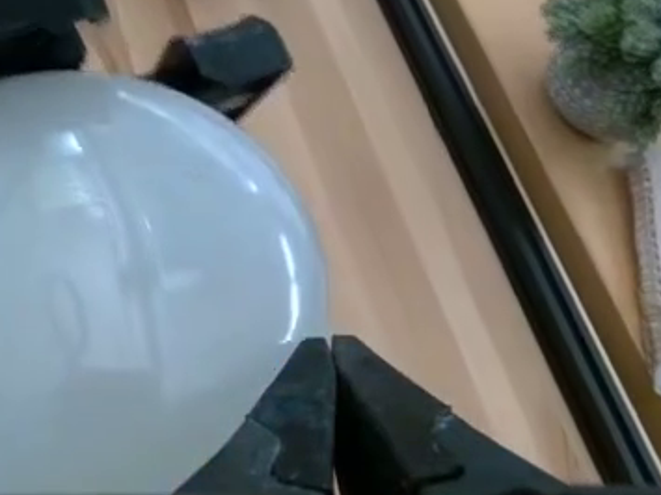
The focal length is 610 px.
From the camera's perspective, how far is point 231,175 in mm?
129

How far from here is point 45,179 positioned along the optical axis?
0.12 m

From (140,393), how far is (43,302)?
25 millimetres

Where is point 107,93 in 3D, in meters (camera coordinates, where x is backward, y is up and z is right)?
(-0.126, 0.032, -0.047)

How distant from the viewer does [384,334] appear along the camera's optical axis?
321 mm

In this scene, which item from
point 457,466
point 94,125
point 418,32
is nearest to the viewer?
point 457,466

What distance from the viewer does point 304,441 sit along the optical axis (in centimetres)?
6.8

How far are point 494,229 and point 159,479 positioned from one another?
295 millimetres

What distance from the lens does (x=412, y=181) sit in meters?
0.37

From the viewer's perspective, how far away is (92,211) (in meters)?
0.12

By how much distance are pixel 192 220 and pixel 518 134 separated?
1.192 feet

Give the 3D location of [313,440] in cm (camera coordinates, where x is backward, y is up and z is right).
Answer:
(-6.9, -2.2, -0.2)

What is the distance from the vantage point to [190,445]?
11.6cm

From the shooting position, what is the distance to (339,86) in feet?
1.27

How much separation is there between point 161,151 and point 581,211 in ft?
1.18

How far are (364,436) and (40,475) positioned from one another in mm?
67

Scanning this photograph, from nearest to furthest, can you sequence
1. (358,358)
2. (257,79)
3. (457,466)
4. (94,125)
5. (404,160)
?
1. (457,466)
2. (358,358)
3. (94,125)
4. (257,79)
5. (404,160)

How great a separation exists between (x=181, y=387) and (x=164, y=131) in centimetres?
5.3

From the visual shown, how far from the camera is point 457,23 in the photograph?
1.560ft

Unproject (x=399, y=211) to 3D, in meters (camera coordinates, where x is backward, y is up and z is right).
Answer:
(-0.361, 0.021, 0.039)

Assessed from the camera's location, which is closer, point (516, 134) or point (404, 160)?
point (404, 160)

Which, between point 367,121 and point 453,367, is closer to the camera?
point 453,367

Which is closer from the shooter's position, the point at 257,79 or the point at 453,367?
the point at 257,79
